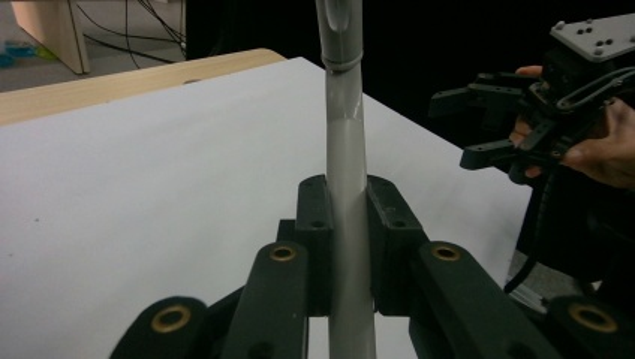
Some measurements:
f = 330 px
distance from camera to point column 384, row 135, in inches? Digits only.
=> 21.0
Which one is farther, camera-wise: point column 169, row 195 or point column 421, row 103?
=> point column 421, row 103
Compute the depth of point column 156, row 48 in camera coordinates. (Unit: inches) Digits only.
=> 71.8
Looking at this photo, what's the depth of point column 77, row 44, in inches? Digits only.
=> 55.7
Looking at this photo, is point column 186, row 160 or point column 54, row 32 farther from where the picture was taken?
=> point column 54, row 32
